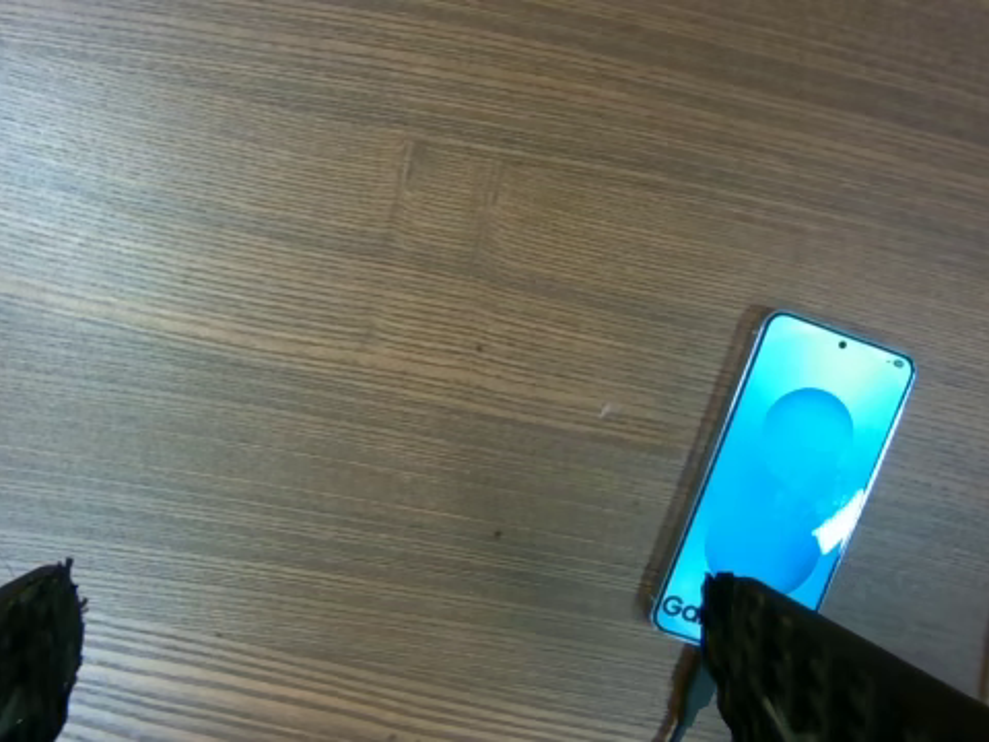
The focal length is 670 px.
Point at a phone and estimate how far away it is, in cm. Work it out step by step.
Location: (819, 402)
Endpoints: (709, 463), (856, 522)
Size in the image = sqrt((856 - 709)**2 + (522 - 463)**2) = 158 px
Physical size ~ 7.1 cm
Distance from the camera = focal length * physical size / size in the image = 670 * 7.1 / 158 = 30.1 cm
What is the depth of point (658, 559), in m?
0.290
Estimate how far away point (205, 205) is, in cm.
26.8
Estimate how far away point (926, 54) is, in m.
0.277
